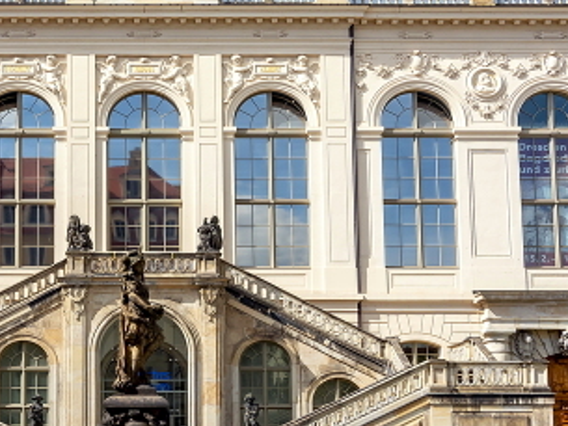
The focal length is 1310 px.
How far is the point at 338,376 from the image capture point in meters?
33.8

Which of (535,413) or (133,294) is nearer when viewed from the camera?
(133,294)

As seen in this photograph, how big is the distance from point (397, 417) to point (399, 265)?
9.01m

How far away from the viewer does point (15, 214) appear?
3644cm

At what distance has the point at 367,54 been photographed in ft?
126

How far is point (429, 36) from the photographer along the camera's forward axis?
38786mm

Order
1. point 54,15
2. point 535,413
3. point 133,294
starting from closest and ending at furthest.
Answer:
point 133,294, point 535,413, point 54,15

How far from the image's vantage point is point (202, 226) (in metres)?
34.9

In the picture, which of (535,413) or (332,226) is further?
(332,226)

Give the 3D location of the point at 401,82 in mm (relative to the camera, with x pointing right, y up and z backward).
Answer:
(3366, 3778, -38455)

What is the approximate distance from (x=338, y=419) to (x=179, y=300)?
19.4 feet

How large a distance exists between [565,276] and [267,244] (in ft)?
27.7

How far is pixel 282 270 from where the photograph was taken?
121 feet

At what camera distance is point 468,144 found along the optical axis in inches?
1510

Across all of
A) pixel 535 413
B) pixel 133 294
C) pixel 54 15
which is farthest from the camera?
pixel 54 15

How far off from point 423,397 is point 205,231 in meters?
7.65

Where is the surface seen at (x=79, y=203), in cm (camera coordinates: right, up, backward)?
(-577, 26, -3659)

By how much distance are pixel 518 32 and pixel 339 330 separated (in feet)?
36.3

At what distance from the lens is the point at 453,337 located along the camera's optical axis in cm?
3720

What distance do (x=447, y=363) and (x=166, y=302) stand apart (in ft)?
25.0

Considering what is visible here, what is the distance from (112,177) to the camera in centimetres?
3703

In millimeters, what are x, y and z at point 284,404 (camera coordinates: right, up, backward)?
(-15, -4919, -33783)
